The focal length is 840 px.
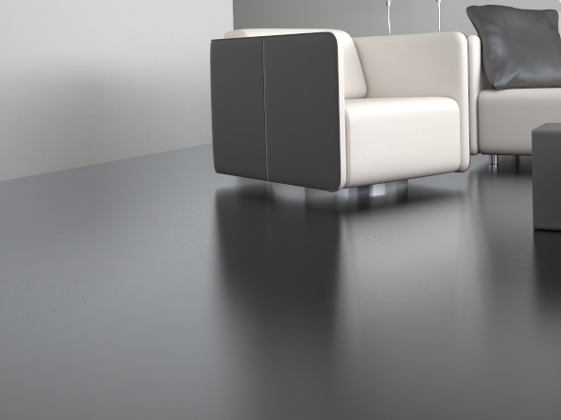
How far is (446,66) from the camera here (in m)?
3.59

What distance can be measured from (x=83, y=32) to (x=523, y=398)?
12.2 feet

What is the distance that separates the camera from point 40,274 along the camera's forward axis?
2277mm

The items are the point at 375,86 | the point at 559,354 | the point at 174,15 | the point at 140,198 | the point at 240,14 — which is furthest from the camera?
the point at 240,14

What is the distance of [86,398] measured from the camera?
4.74 ft

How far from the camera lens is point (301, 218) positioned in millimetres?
2966

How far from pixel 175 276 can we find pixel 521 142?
2.43 metres

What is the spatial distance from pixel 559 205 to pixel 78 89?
2.86 m

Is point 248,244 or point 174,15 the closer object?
point 248,244

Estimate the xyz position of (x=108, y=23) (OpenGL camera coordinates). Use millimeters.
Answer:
(-996, 1074, -4752)

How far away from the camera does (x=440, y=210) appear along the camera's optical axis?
10.0ft

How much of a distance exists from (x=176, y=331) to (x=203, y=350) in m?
0.13

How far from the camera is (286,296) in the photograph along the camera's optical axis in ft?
6.59

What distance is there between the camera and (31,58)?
4253 millimetres

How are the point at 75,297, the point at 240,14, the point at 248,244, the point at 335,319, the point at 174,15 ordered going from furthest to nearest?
1. the point at 240,14
2. the point at 174,15
3. the point at 248,244
4. the point at 75,297
5. the point at 335,319

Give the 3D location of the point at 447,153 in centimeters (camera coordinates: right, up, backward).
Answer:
(70, 24, -353)

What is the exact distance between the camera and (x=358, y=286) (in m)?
2.08

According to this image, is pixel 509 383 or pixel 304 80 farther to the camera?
pixel 304 80

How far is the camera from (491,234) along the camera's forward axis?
8.59ft

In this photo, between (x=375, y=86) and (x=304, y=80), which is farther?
(x=375, y=86)

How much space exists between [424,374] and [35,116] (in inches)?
129

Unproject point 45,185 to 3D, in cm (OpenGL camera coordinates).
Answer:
(-110, 12, -396)

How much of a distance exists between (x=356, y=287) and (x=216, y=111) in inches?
73.8
